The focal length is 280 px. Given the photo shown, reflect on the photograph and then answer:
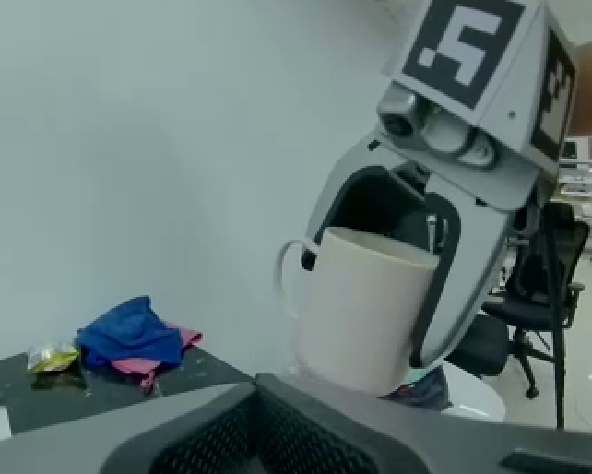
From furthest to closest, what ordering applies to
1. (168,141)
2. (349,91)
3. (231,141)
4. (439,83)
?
(349,91) > (231,141) > (168,141) > (439,83)

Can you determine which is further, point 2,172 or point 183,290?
point 183,290

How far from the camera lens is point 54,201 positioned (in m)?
0.350

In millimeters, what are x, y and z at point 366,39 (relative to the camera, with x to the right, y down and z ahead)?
(491, -1288, 1621)

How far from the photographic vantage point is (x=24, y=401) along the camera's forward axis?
0.687 feet

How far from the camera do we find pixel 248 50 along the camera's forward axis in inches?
28.50

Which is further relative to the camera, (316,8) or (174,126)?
(316,8)

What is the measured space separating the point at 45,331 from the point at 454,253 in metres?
0.549

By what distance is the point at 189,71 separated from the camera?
0.563 meters

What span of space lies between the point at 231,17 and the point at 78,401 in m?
0.929

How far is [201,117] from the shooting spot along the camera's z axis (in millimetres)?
607

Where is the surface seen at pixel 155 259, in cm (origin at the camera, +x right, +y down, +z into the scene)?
(-28.8, 4.5, 52.5)

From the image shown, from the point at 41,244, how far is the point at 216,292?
0.421 metres

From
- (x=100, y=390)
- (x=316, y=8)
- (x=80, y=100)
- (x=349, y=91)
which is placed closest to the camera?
(x=100, y=390)

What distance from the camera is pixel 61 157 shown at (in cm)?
35.5

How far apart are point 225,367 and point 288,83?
2.972ft

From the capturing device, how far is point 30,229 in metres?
0.319

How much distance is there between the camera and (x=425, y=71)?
0.385 feet

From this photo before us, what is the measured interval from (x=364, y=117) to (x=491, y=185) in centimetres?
161.2

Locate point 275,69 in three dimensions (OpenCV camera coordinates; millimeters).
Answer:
(-54, -552, 838)

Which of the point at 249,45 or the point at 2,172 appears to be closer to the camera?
the point at 2,172

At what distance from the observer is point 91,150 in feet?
1.305

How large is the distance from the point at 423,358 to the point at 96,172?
531 mm
